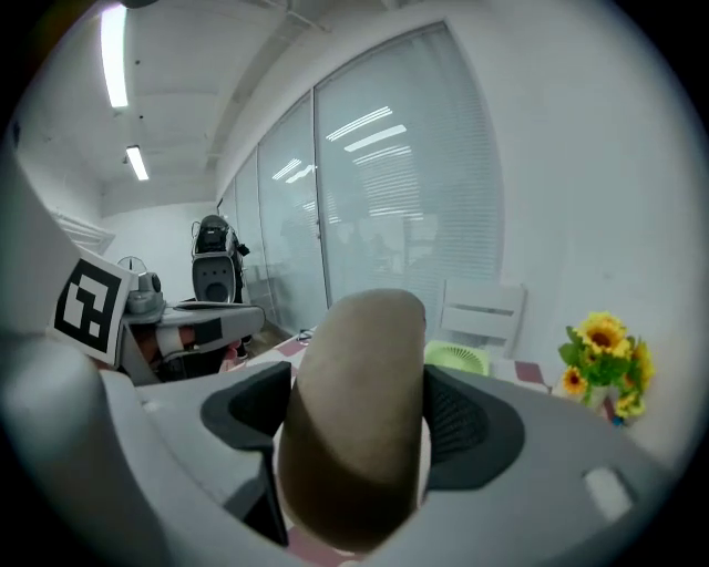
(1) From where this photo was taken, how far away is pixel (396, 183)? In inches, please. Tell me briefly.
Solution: About 30.6 inches.
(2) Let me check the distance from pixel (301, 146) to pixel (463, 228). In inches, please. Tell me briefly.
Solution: About 53.0 inches, straight-line.
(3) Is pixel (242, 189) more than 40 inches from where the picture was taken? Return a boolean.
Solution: true
